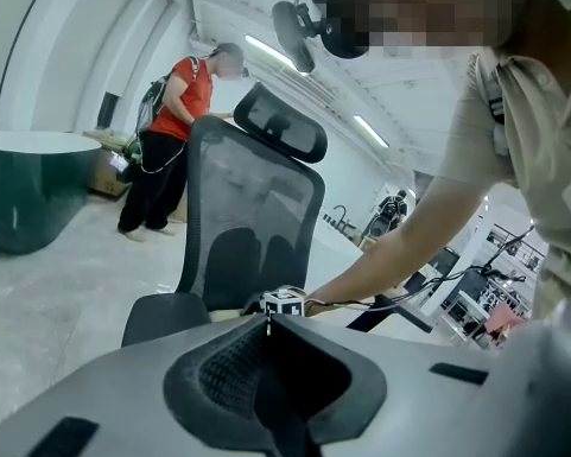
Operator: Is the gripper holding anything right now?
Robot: No object can be clearly seen held between the gripper's jaws.
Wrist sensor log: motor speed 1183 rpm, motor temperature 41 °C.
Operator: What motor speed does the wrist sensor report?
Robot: The reported motor speed is 1183 rpm.
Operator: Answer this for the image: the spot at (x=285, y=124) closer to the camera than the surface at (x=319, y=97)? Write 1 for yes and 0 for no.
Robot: 1
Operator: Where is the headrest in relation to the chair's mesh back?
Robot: Above the mesh back
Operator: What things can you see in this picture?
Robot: There is a black mesh chair, a dark green tub with a white top, people, a backpack, ceiling lights, cables and a black gripper.
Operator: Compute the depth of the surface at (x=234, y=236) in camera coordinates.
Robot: I'd estimate 49.6 cm.
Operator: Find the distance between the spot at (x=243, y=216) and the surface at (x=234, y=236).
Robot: Looks like 6.5 cm.
